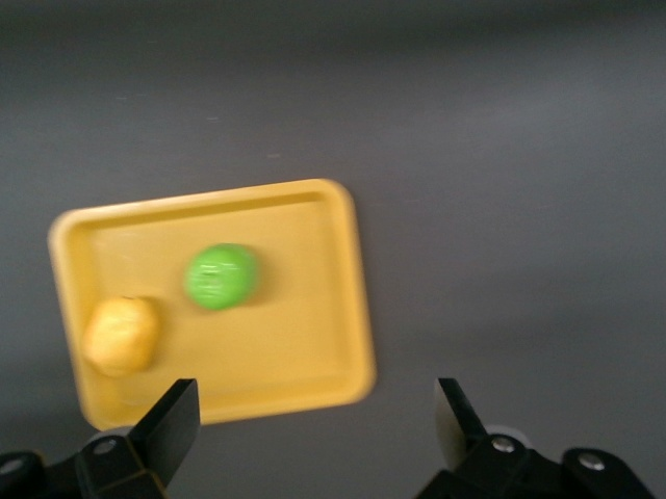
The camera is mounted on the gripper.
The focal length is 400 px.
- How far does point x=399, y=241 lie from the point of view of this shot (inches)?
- About 19.4 inches
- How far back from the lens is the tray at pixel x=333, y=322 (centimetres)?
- About 48.9 centimetres
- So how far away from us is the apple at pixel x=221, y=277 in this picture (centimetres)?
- About 43.1 centimetres
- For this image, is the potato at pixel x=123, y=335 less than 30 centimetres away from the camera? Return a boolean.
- False
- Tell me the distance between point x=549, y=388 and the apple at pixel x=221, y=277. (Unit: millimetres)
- About 443 millimetres
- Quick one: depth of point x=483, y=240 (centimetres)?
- About 50.0 centimetres
